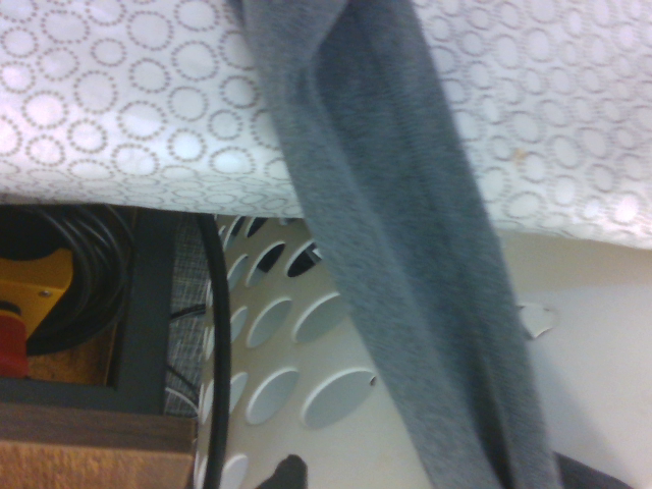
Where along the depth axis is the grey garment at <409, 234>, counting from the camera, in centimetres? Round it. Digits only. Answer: 24
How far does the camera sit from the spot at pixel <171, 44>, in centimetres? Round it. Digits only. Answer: 24
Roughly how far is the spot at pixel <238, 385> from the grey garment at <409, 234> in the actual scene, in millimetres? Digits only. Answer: 244
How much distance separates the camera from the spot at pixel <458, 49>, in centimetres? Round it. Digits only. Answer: 27
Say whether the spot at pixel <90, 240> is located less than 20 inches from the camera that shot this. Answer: yep
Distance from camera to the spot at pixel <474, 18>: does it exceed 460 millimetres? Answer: nope
